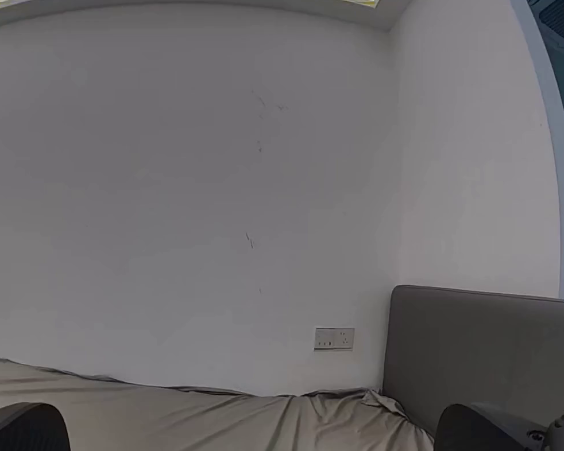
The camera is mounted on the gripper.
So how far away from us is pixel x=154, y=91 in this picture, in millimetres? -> 1348
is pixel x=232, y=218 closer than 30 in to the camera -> Nope.
